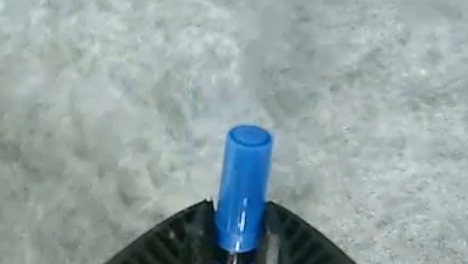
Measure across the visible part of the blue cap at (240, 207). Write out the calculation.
Real span ≈ 2.9 cm
Endpoints: (234, 253), (252, 126)
Apparent span = √((252 − 234)² + (253 − 126)²) = 128 px
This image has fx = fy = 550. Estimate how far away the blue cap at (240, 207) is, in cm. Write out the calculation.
Depth = focal length × real span / apparent span = 550 × 2.9 / 128 = 12.5 cm
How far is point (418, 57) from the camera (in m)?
0.19
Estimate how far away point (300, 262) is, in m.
0.11
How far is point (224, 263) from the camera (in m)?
0.13
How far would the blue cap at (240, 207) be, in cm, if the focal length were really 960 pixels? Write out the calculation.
Depth = focal length × real span / apparent span = 960 × 2.9 / 128 = 21.8 cm
